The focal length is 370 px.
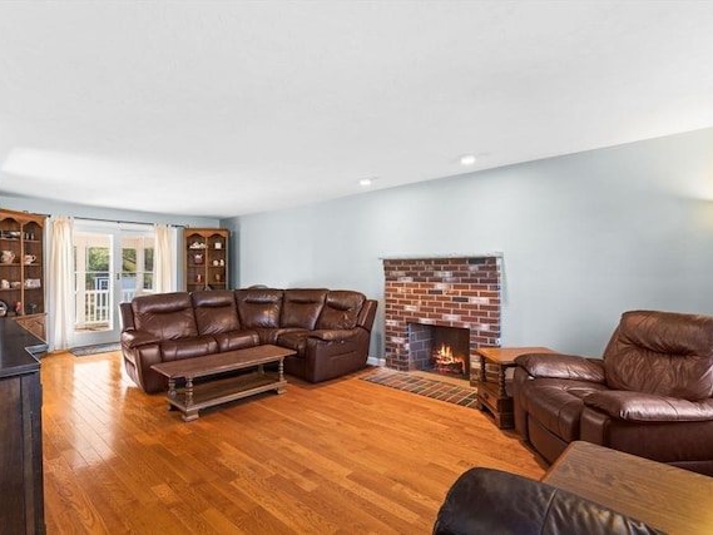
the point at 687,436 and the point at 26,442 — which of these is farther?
the point at 687,436

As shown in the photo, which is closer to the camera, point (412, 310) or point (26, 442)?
point (26, 442)

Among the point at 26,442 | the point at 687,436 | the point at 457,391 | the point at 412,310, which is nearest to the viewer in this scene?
the point at 26,442

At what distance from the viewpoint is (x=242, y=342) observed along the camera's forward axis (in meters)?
4.31

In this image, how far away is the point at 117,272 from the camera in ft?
20.3

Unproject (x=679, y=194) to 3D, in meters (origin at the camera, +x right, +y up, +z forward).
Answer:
(2.45, 0.55, 2.84)

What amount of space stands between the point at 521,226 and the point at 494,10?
98.2 inches

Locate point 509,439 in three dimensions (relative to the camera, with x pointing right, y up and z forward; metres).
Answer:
(1.10, -1.24, 2.70)

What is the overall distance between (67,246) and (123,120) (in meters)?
4.06

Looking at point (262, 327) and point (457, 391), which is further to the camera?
point (262, 327)

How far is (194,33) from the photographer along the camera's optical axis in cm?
160

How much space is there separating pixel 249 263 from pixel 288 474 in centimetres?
514

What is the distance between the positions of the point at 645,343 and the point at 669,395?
37 centimetres

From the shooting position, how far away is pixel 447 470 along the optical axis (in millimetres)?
2265

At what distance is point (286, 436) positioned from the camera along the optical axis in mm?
2747

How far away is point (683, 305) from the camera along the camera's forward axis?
2832mm

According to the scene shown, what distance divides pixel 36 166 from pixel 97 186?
0.83 metres

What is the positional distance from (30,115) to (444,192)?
11.7 feet

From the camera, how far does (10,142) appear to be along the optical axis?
2.94 meters

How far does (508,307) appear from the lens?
3742 mm

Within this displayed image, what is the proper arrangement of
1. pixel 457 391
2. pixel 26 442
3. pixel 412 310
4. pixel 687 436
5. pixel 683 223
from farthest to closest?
pixel 412 310 → pixel 457 391 → pixel 683 223 → pixel 687 436 → pixel 26 442

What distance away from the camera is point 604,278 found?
3.16 metres

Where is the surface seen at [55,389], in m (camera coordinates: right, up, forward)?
(-3.06, -1.24, 3.81)
